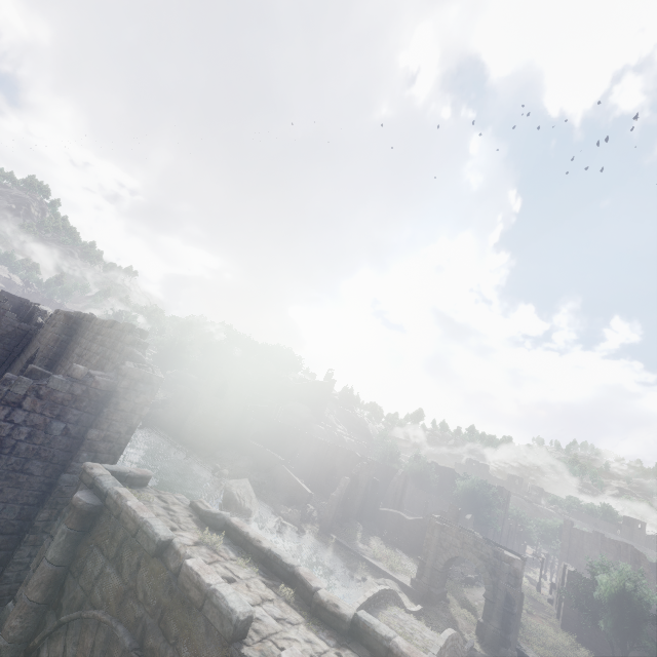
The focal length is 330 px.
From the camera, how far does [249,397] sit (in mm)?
77000

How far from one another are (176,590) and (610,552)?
8294 cm

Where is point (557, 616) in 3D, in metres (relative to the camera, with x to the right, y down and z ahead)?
(26.63, 33.42, 38.12)

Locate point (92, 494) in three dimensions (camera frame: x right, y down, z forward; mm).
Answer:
(-5043, 3549, 7031)

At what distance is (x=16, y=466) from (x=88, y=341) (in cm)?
753

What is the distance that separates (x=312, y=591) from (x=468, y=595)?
36.6 m

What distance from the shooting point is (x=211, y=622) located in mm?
4535

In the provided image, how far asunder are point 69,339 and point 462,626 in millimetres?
34493

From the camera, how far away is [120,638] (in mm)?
5047

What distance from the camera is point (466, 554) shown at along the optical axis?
2802 cm

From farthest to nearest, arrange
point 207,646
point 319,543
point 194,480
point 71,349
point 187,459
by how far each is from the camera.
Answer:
point 187,459 → point 194,480 → point 319,543 → point 71,349 → point 207,646

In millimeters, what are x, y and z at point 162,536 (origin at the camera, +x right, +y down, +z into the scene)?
(-2853, 3577, 5652)

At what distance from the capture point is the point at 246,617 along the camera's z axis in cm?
446

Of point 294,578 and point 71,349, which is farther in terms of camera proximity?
point 71,349

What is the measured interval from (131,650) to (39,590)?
2892 mm

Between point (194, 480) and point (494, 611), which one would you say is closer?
point (494, 611)

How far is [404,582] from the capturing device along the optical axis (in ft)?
95.6

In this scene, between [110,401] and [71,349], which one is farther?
[71,349]

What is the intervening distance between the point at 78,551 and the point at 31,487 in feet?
17.4

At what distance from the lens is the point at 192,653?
452 centimetres

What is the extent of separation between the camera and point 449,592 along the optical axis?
3066 centimetres

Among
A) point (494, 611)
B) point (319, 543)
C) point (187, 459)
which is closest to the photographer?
point (494, 611)

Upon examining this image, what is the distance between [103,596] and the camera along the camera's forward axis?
571cm
